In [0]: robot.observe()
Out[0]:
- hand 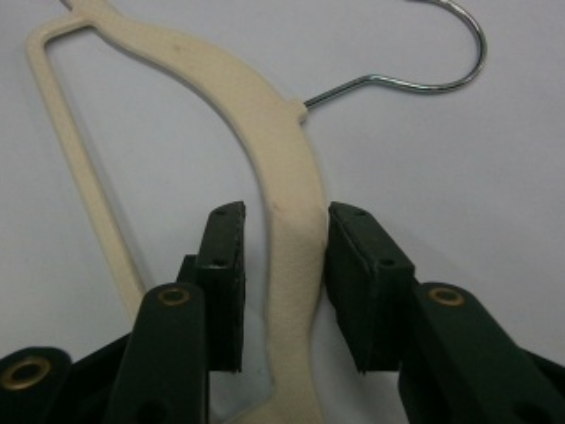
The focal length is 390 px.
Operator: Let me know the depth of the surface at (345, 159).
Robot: ~12.4cm
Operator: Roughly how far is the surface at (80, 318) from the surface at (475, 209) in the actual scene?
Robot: ~11.9cm
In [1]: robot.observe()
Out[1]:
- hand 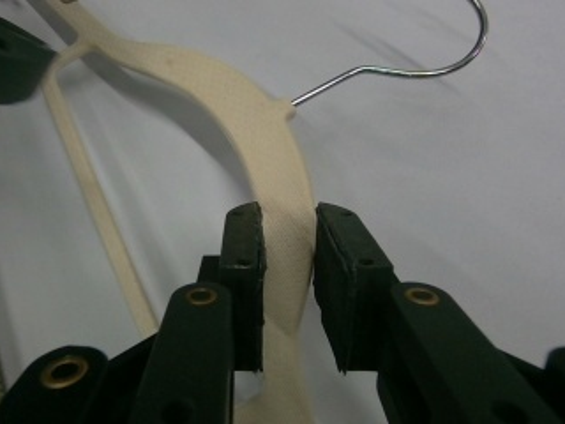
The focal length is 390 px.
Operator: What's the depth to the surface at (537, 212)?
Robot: ~14.3cm
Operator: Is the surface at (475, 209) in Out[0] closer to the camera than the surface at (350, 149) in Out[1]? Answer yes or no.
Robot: yes
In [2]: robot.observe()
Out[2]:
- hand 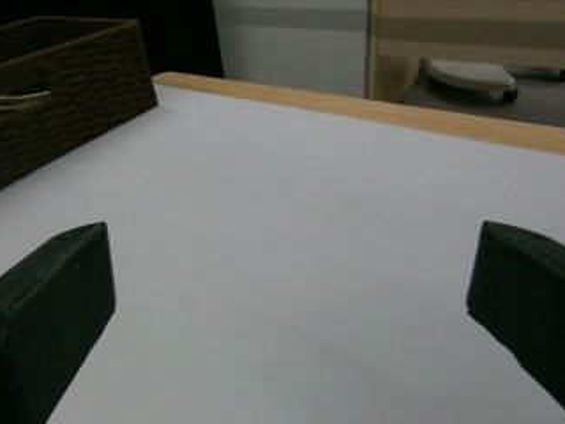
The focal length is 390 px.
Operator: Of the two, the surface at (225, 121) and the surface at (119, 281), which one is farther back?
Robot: the surface at (225, 121)
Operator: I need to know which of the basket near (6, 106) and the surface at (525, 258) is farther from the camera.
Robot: the basket near (6, 106)
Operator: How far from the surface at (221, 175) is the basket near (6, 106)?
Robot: ~28.8cm
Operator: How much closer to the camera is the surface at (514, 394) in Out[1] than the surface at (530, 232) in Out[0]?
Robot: 6.8cm
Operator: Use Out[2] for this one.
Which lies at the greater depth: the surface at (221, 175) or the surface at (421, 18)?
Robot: the surface at (421, 18)
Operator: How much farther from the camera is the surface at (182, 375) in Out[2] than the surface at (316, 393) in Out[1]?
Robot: 11.2cm
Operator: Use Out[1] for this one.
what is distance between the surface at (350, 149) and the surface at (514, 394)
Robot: ~11.4cm
